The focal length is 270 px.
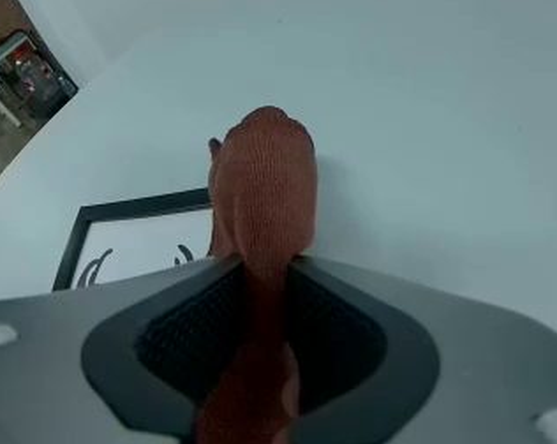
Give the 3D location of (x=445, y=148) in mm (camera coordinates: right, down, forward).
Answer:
(110, -42, 155)

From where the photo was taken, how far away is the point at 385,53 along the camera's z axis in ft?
0.686

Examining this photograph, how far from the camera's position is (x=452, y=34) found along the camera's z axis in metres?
0.203

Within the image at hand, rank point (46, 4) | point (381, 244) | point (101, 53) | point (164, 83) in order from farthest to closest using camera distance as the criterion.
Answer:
point (101, 53)
point (46, 4)
point (164, 83)
point (381, 244)

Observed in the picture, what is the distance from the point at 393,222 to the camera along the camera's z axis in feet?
0.477

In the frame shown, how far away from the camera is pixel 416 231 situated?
14.0 centimetres

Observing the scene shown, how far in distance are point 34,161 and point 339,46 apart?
40.9 cm

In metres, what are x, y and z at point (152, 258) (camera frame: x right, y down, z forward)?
(-0.080, 0.026, 0.170)

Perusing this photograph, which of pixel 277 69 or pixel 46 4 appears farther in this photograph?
pixel 46 4

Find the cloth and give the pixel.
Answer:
(265, 187)

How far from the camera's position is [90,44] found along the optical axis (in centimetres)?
133.7

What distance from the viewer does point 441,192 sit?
14.4cm

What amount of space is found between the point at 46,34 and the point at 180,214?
2.228 m

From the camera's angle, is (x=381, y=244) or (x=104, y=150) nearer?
(x=381, y=244)

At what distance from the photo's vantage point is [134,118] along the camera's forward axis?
0.831 feet

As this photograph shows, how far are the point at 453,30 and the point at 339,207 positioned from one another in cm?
24.9

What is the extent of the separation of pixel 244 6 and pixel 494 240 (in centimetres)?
46.8

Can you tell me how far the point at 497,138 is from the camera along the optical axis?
14.7 centimetres
